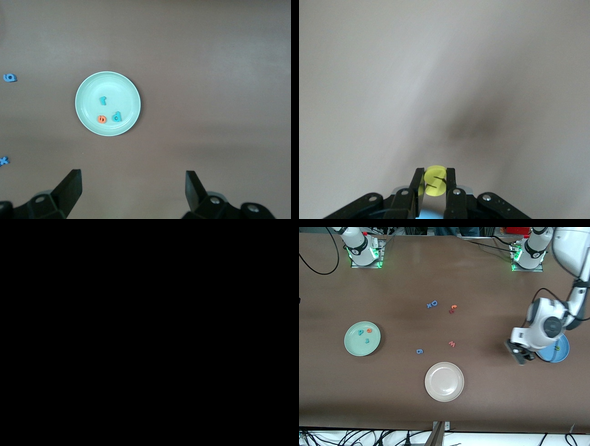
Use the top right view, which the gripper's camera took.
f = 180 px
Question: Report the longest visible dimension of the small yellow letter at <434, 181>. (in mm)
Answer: Approx. 26 mm.

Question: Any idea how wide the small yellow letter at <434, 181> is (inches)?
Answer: Approx. 0.7 in.

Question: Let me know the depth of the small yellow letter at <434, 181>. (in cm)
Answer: Approx. 14.2 cm.

